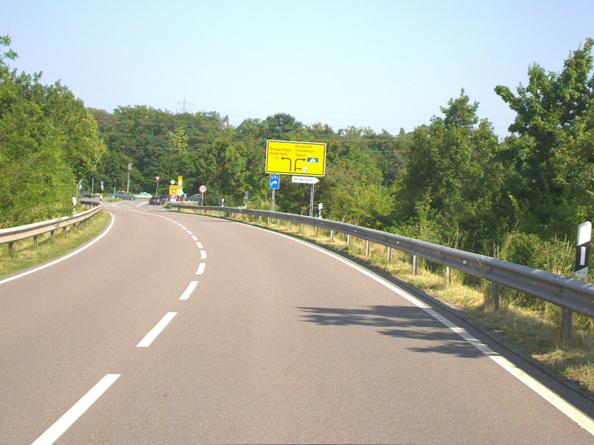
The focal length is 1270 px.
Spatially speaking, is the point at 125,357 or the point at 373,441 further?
the point at 125,357

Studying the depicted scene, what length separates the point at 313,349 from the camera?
12784mm

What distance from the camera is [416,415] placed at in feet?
29.0

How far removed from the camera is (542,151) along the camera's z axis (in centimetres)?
3024

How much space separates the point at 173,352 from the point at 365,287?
8793 mm

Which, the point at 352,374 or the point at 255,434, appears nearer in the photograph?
the point at 255,434

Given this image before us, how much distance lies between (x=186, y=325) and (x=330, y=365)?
12.0 ft

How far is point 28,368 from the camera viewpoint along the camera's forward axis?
11.2 metres

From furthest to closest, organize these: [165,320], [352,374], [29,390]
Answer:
[165,320], [352,374], [29,390]

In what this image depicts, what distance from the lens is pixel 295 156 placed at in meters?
68.3

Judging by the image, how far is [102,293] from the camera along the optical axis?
1903cm

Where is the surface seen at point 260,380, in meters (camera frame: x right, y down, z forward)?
(-0.30, 1.30, 10.50)

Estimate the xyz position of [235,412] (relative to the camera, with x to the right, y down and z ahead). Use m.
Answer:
(-0.44, 1.34, 9.07)

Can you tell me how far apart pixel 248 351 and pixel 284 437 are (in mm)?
4278

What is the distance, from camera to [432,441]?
7959 mm

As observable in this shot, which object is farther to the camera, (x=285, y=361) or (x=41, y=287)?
(x=41, y=287)

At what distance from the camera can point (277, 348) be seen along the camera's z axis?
499 inches

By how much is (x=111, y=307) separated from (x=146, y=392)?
24.0 ft

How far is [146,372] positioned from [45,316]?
16.9 feet

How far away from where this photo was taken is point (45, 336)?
13580 mm

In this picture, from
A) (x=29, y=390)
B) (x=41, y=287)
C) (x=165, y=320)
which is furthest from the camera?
(x=41, y=287)

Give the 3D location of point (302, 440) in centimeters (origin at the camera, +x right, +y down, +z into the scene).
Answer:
(3, 134, 790)

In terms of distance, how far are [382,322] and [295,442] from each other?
7569 millimetres
